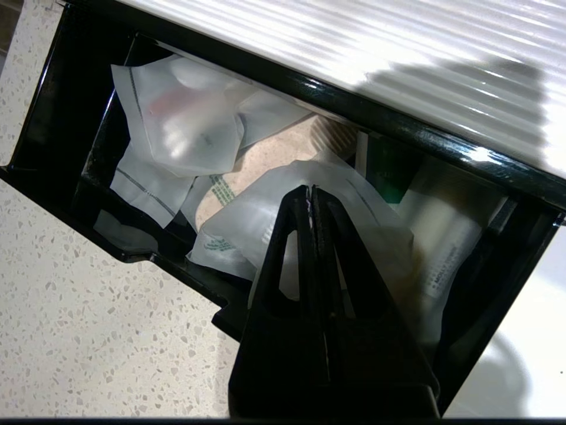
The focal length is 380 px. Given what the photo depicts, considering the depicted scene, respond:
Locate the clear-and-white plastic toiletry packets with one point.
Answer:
(180, 133)

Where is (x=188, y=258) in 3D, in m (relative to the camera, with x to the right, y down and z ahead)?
(-0.042, 0.020, 0.166)

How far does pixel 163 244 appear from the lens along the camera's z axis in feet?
0.567

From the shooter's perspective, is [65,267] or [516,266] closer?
[516,266]

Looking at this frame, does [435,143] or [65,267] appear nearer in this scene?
[435,143]

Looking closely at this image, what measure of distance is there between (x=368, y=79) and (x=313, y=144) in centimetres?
5.5

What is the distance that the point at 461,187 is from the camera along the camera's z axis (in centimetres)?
13.0

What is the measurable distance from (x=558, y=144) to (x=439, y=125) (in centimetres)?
2.9

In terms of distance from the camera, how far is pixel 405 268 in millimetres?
130

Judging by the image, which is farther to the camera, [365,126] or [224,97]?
[224,97]

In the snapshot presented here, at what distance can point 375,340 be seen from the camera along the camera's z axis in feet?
0.245

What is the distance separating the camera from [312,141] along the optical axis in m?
0.161

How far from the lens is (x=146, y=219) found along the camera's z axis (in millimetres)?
186

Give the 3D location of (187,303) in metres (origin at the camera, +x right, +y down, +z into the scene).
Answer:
(-0.052, 0.049, 0.204)

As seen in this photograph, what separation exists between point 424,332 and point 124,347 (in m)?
0.168

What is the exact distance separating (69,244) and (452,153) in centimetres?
22.1

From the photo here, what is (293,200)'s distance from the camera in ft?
0.380

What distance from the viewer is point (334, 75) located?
111mm
